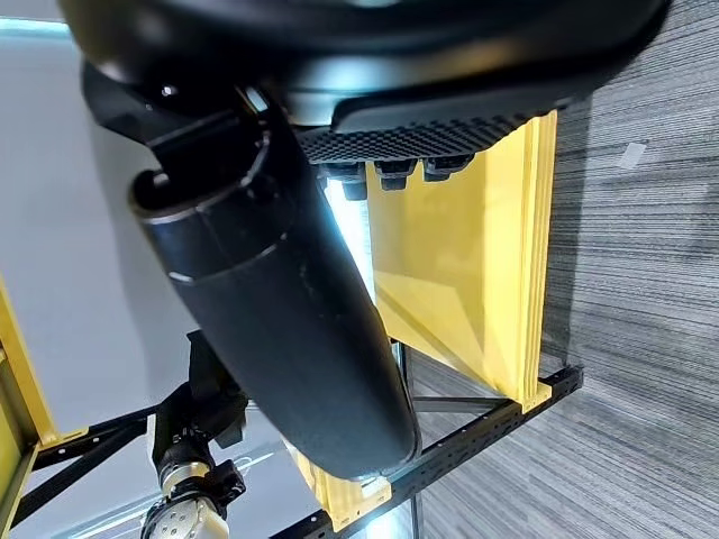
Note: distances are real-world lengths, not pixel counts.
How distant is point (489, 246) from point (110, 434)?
74.9 centimetres

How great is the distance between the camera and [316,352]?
64 mm

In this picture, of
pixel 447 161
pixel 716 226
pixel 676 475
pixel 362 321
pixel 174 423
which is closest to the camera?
pixel 362 321

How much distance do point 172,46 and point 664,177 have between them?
0.728 meters

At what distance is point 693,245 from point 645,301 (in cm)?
11.6

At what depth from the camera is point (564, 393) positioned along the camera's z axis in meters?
0.668

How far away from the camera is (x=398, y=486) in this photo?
1.513 feet

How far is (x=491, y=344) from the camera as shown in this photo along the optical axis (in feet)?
2.065

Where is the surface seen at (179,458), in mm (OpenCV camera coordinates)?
(-192, 189, 353)

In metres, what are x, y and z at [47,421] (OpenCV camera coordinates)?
(-0.526, 0.239, 0.554)

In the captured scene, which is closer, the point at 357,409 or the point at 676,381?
the point at 357,409

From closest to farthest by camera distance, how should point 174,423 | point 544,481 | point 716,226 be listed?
point 174,423
point 716,226
point 544,481

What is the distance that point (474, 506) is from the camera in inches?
42.05

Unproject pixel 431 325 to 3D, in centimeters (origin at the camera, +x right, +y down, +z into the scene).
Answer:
(16.0, 10.2, 75.7)

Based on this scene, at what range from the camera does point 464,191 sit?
0.614 metres

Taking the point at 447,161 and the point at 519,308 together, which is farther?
the point at 519,308

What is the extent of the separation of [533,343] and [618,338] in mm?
196

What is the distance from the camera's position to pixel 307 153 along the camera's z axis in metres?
0.084

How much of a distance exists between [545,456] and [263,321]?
97.7 cm

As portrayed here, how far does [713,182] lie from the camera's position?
494 mm

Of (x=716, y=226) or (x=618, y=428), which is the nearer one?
(x=716, y=226)

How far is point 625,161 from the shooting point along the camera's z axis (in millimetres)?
582

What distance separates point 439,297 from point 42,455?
760 mm
